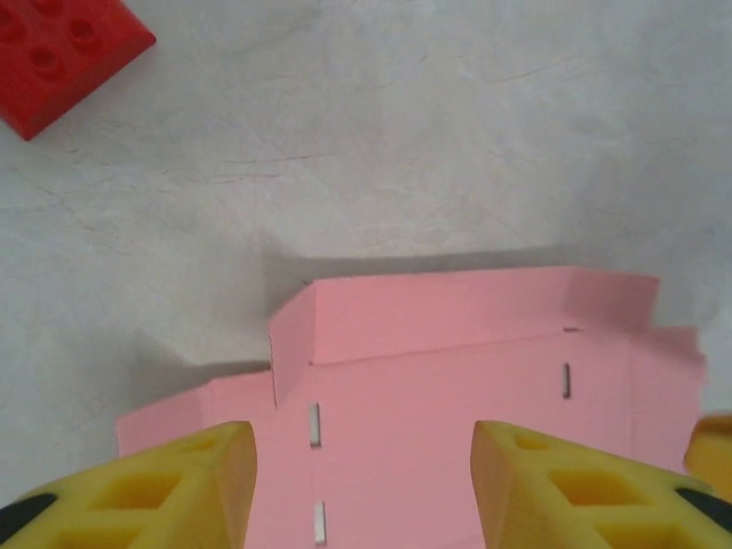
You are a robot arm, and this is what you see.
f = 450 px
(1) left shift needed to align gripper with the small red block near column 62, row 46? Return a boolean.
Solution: True
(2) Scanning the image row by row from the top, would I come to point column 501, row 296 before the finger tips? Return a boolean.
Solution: True.
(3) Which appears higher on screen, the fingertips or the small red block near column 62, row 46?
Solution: The small red block near column 62, row 46.
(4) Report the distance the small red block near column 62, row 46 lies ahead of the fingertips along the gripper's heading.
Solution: 10.4 centimetres forward.
